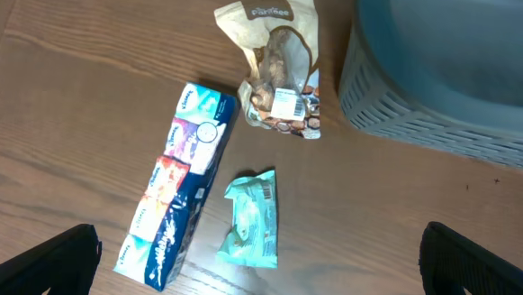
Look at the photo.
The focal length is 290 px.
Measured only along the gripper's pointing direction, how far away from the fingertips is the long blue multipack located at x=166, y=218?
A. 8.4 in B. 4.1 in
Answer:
A
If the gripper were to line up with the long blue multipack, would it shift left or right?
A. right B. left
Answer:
B
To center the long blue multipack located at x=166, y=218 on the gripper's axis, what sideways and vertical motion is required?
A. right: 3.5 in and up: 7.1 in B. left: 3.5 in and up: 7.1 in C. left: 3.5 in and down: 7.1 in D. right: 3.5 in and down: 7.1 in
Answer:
C
